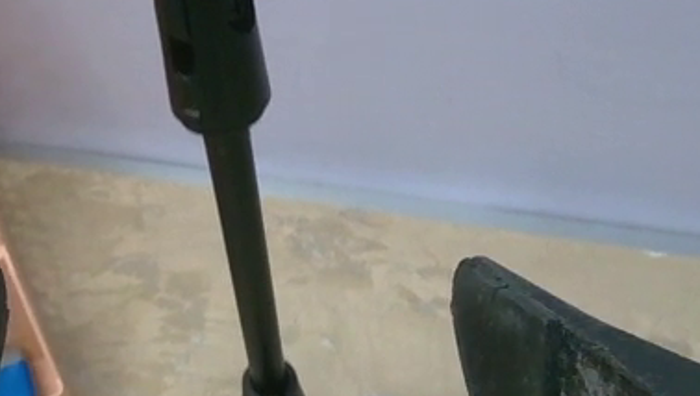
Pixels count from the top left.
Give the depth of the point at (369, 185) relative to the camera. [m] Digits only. 0.559
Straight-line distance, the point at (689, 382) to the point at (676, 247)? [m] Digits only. 0.445
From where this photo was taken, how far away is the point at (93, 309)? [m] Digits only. 0.479
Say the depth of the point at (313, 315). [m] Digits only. 0.475
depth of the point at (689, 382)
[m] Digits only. 0.094
